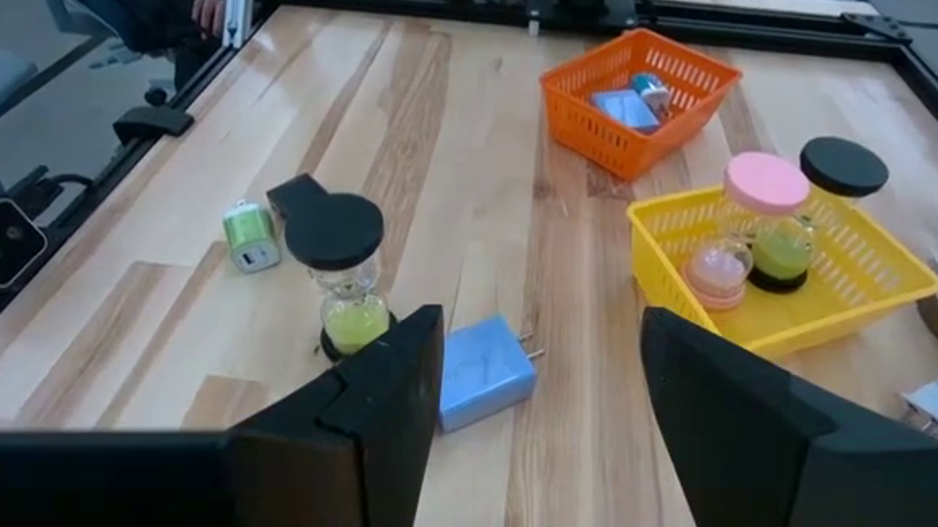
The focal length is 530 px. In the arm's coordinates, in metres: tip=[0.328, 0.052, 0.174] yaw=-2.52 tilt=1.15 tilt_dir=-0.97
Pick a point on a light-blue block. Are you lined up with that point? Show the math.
Light-blue block: pixel (487, 367)
Spot straight below the gripper: below the picture
Offset right in the picture ≈ -0.005 m
Offset up in the picture ≈ 0.087 m
Picture right, in the arm's axes = (cos(yaw), sin(yaw)) = (cos(-2.52), sin(-2.52)) = (-0.813, -0.582)
Picture up, in the arm's axes = (-sin(yaw), cos(yaw)) = (0.582, -0.813)
Move = offset right * picture right + offset up * picture up = -0.005 * (-0.813, -0.582) + 0.087 * (0.582, -0.813) = (0.055, -0.068) m
Goal = tip + move = (0.328, 0.052) + (0.055, -0.068) = (0.383, -0.016) m
Length of the move = sqrt(0.055^2 + (-0.068)^2) = 0.087 m
Lined up (within 0.02 m)? 0.087 >= 0.02, so no
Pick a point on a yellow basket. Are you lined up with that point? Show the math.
Yellow basket: pixel (869, 277)
Spot straight below the gripper: below the picture
Offset right in the picture ≈ 0.239 m
Offset up in the picture ≈ 0.156 m
Picture right, in the arm's axes = (cos(yaw), sin(yaw)) = (cos(-2.52), sin(-2.52)) = (-0.813, -0.582)
Picture up, in the arm's axes = (-sin(yaw), cos(yaw)) = (0.582, -0.813)
Move = offset right * picture right + offset up * picture up = 0.239 * (-0.813, -0.582) + 0.156 * (0.582, -0.813) = (-0.104, -0.266) m
Goal = tip + move = (0.328, 0.052) + (-0.104, -0.266) = (0.224, -0.214) m
Length of the move = sqrt((-0.104)^2 + (-0.266)^2) = 0.286 m
Lined up (within 0.02 m)? 0.286 >= 0.02, so no
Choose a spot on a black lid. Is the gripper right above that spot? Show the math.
Black lid: pixel (840, 164)
Spot straight below the gripper: below the picture
Offset right in the picture ≈ 0.193 m
Offset up in the picture ≈ 0.179 m
Picture right, in the arm's axes = (cos(yaw), sin(yaw)) = (cos(-2.52), sin(-2.52)) = (-0.813, -0.582)
Picture up, in the arm's axes = (-sin(yaw), cos(yaw)) = (0.582, -0.813)
Move = offset right * picture right + offset up * picture up = 0.193 * (-0.813, -0.582) + 0.179 * (0.582, -0.813) = (-0.053, -0.258) m
Goal = tip + move = (0.328, 0.052) + (-0.053, -0.258) = (0.275, -0.206) m
Length of the move = sqrt((-0.053)^2 + (-0.258)^2) = 0.263 m
Lined up (within 0.02 m)? 0.263 >= 0.02, so no
